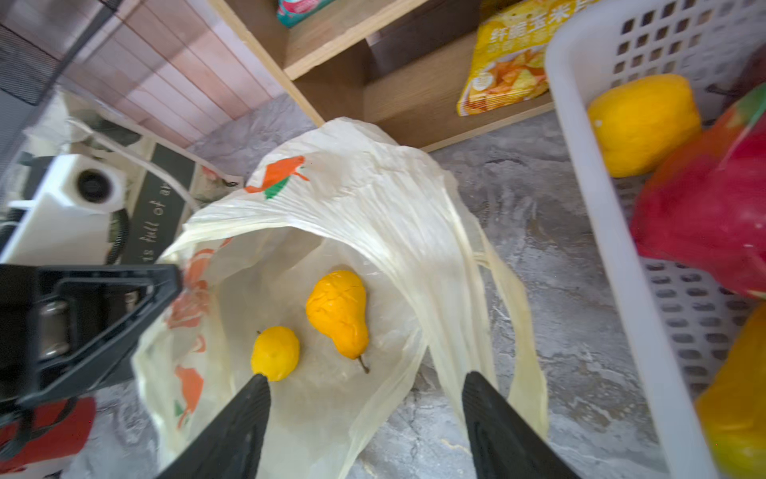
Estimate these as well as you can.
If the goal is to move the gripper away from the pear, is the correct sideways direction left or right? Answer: right
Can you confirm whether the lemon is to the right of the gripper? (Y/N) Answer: N
